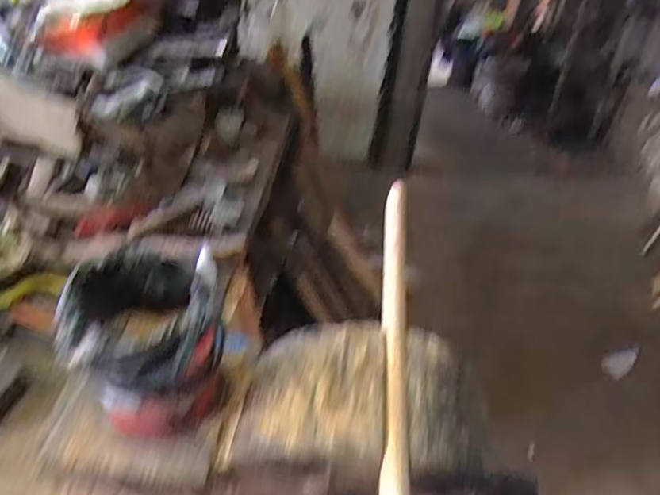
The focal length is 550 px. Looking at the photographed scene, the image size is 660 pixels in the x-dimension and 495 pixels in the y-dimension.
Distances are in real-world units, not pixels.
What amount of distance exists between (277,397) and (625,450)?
1.604 meters

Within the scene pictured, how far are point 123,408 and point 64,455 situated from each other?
7.6cm

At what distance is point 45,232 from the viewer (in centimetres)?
97.1

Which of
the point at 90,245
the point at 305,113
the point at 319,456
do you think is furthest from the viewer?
the point at 305,113

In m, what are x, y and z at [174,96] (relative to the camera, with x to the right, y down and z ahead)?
(-0.363, -0.352, 1.282)

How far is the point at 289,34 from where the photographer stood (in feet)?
5.412

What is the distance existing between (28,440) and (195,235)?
441 millimetres

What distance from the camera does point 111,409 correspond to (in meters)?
0.467

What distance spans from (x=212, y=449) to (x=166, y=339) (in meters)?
0.131

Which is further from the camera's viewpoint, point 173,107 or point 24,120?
point 173,107

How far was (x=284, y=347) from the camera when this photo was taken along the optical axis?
1.803ft

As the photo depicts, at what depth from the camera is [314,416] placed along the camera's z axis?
46.4cm

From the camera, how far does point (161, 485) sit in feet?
1.582

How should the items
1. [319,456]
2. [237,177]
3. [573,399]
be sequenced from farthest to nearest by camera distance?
1. [573,399]
2. [237,177]
3. [319,456]

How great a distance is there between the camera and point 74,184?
110.3 cm

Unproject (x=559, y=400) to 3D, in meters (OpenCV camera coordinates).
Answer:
(0.854, 0.568, 2.044)

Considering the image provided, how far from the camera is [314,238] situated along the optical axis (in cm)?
182.9

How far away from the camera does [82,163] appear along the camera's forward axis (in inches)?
42.85

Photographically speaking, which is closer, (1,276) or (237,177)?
(1,276)

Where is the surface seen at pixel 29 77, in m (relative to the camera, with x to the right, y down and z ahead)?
(-0.617, -0.350, 1.130)

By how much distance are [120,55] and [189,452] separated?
101.7 centimetres

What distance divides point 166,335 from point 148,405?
0.266 feet

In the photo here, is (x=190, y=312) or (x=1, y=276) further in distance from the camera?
(x=1, y=276)
